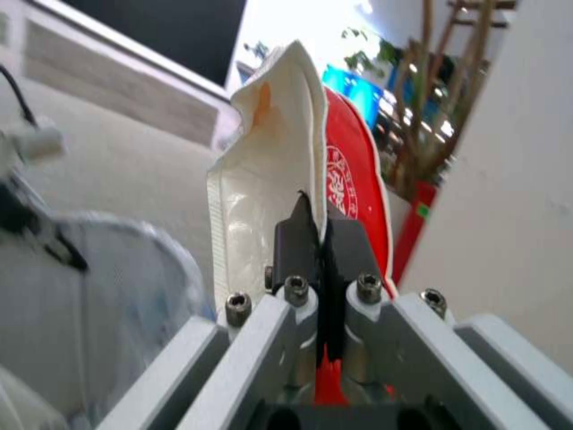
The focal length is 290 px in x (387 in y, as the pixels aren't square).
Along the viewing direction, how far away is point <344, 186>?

0.158 metres

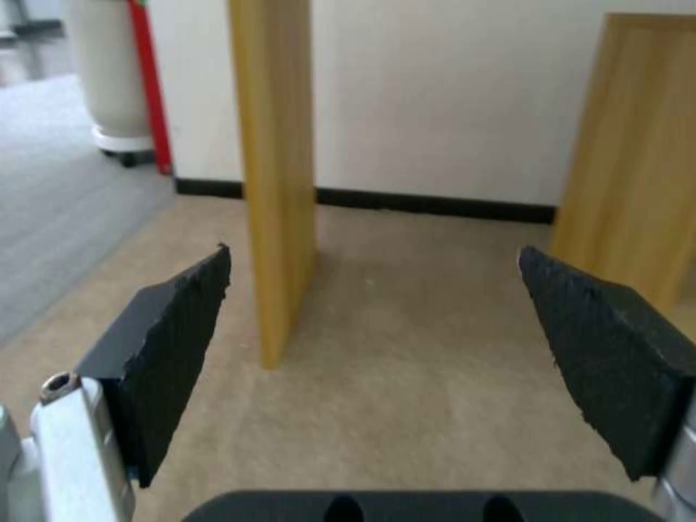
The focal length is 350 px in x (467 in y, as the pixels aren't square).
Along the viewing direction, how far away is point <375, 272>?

0.937 metres

